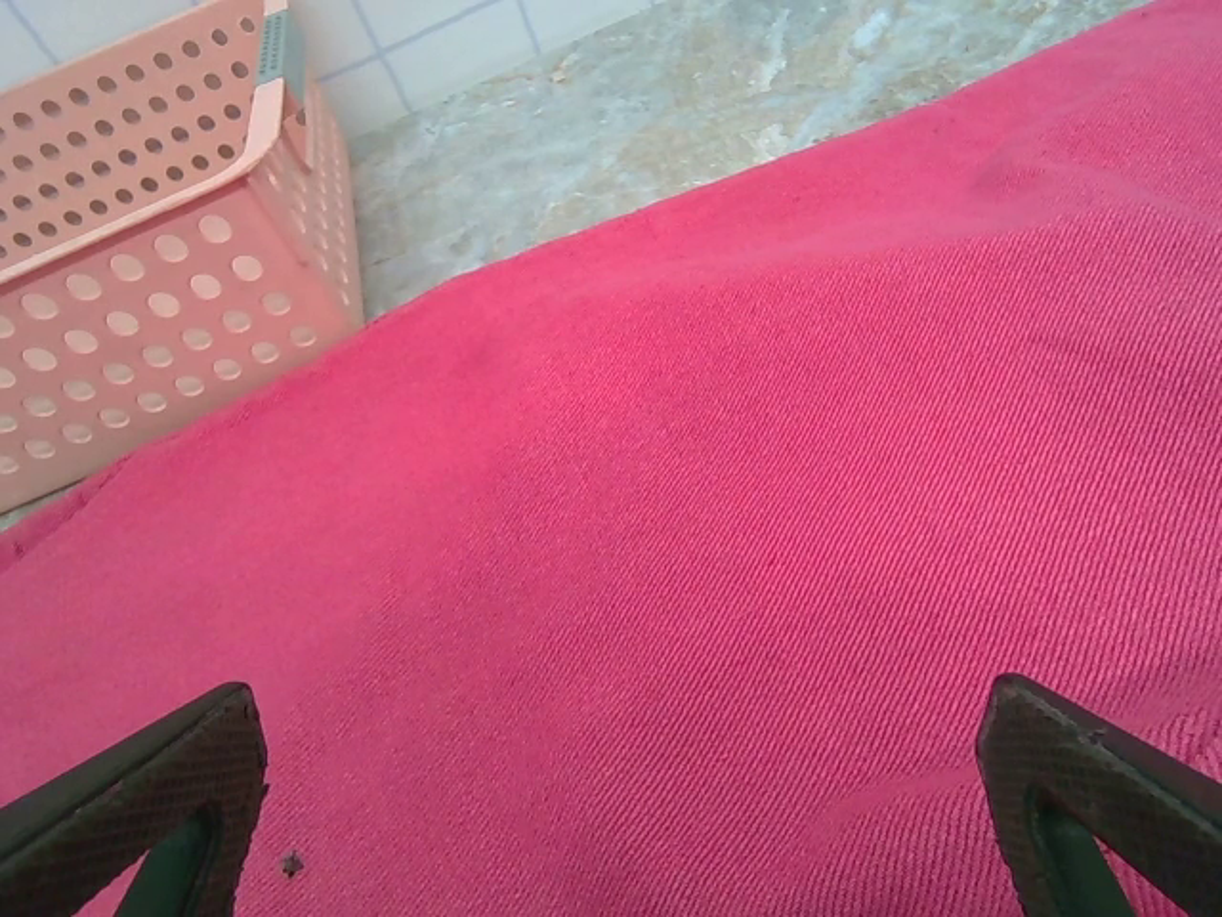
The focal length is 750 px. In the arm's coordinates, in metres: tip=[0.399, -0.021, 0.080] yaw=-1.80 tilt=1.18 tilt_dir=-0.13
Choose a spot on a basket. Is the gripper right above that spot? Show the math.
Basket: at (134, 287)
Where the gripper would land: (710, 849)
Offset right in the image ≈ -0.158 m
Offset up in the image ≈ 0.158 m
Image right, in the arm's axes = (cos(yaw), sin(yaw)) = (cos(-1.80), sin(-1.80)) = (-0.227, -0.974)
Image up, in the arm's axes = (-sin(yaw), cos(yaw)) = (0.974, -0.227)
Move = offset right × image right + offset up × image up = -0.158 × (-0.227, -0.974) + 0.158 × (0.974, -0.227) = (0.190, 0.118) m
Target = tip + move = (0.399, -0.021) + (0.190, 0.118) = (0.589, 0.097) m
Length of the move = √(0.190² + 0.118²) = 0.224 m
Lined up (within 0.02 m)? 0.224 ≥ 0.02, so no
